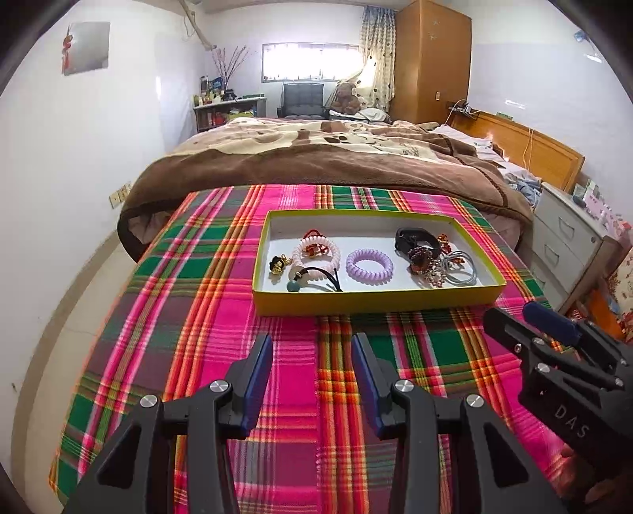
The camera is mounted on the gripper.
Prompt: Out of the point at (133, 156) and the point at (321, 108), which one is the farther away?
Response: The point at (321, 108) is farther.

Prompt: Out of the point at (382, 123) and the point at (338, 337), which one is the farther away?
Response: The point at (382, 123) is farther.

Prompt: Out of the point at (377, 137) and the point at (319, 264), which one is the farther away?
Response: The point at (377, 137) is farther.

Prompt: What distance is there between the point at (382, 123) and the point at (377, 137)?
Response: That's roughly 1.49m.

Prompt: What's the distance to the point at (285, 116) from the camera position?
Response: 2.21m, roughly.

